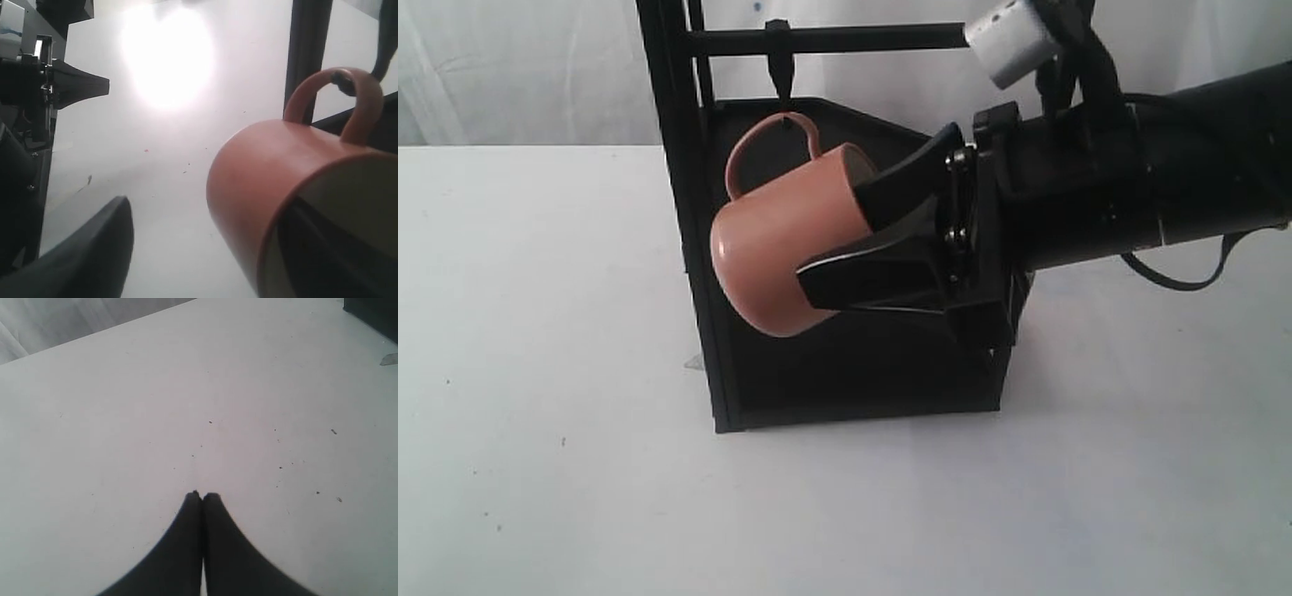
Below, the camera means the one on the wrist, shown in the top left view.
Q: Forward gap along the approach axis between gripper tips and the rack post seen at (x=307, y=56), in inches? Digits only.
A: 3.5
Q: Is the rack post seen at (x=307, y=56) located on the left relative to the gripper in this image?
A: No.
